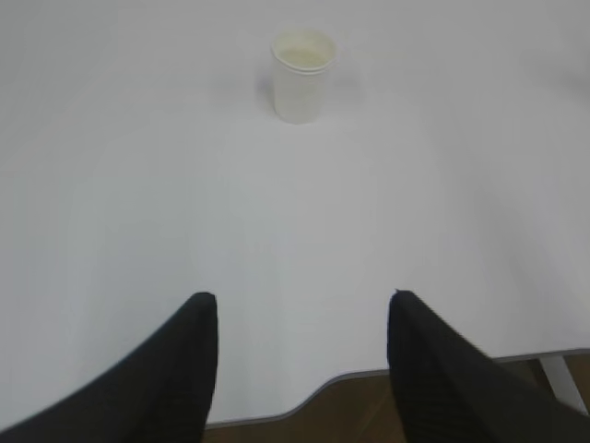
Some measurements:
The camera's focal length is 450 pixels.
Measured across, the cup seen at 304,53 comes to 0.057 meters.
In real life, the cup seen at 304,53 is about 0.099 meters long.
The cup seen at 304,53 lies at roughly 0.495 meters from the camera.
